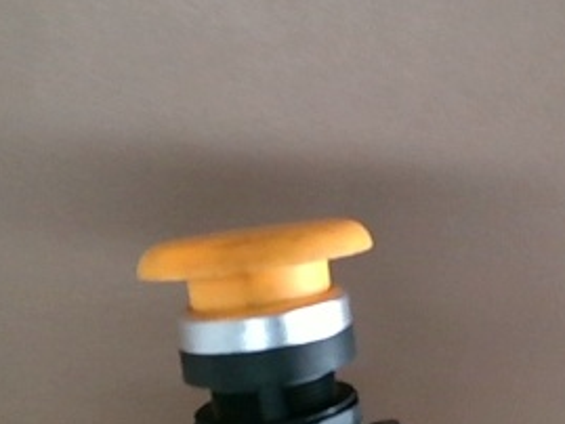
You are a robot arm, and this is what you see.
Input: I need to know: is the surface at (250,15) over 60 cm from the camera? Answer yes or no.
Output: No.
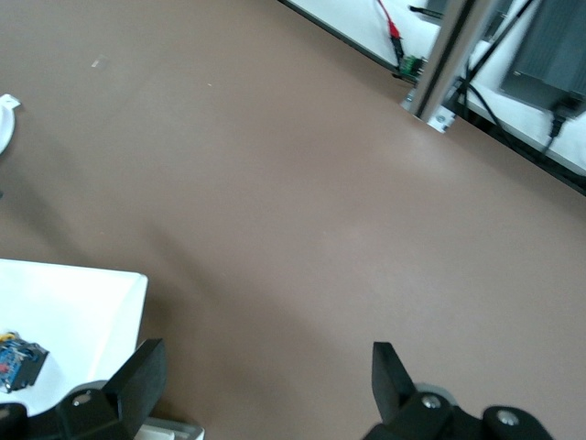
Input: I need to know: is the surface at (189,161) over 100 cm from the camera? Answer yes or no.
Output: No.
